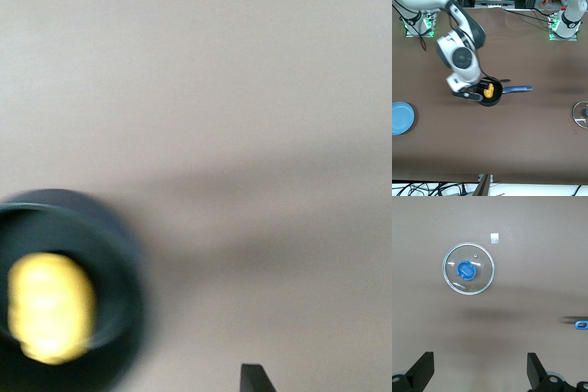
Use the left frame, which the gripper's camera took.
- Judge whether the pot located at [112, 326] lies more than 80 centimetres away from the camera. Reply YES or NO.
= NO
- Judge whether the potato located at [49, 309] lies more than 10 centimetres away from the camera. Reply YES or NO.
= YES
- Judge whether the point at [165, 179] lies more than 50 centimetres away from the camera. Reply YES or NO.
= NO
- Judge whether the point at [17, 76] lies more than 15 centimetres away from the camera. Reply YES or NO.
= YES
